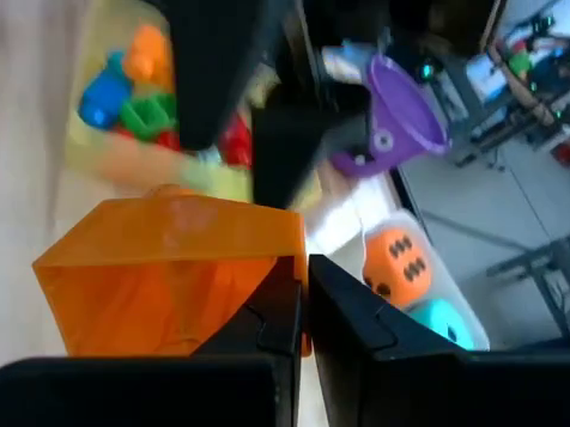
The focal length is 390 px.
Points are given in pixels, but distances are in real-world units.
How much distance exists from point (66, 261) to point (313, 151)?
0.116 meters

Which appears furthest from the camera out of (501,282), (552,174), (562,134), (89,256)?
(552,174)

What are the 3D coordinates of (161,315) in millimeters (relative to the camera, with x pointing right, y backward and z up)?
(-36, -112, -29)

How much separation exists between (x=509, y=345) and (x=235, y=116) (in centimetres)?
320.3

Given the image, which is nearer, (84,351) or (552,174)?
(84,351)

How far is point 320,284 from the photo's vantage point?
0.282ft

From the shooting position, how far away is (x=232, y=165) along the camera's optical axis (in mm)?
426

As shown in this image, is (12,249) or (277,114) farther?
(12,249)

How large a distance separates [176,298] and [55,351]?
0.199 meters

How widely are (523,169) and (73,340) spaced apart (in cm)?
563.9

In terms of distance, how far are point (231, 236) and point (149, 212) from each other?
0.085 ft

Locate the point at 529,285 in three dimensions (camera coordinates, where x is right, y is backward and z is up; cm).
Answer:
(216.4, -348.9, -63.5)

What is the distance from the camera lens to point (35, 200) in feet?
0.957

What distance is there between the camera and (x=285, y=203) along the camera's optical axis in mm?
168

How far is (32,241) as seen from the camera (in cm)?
27.7

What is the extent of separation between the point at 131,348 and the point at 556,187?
6.098 metres

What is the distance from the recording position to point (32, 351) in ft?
0.806

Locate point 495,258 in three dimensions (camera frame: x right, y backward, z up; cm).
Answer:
(177.5, -333.3, -38.4)

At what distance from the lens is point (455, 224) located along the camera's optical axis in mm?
3181

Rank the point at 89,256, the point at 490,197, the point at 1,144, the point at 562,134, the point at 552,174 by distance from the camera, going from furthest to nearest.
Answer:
the point at 552,174, the point at 562,134, the point at 490,197, the point at 1,144, the point at 89,256

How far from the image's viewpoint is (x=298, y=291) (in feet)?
0.268

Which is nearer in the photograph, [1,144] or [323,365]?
[323,365]

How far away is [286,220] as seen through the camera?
0.101 m
